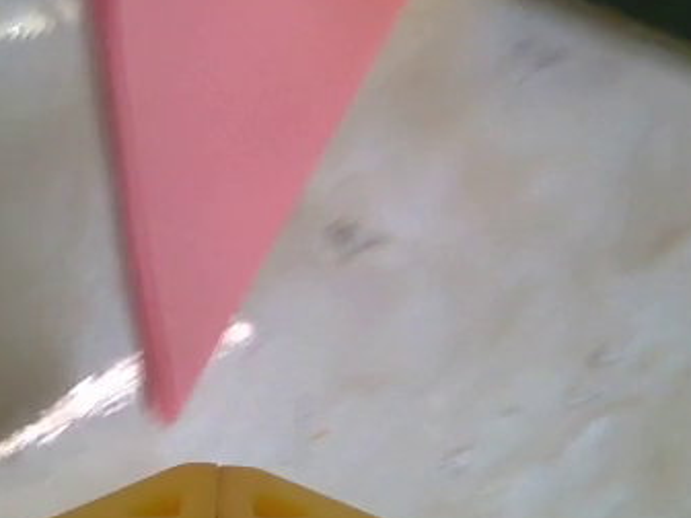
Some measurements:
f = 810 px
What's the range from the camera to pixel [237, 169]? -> I'd say 4.7 inches.
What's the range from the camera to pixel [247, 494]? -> I'd say 3.3 inches.
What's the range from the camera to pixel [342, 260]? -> I'd say 5.3 inches.
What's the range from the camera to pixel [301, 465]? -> I'd say 5.5 inches.
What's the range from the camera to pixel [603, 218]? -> I'd say 7.1 inches.
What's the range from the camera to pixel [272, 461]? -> I'd say 5.3 inches.
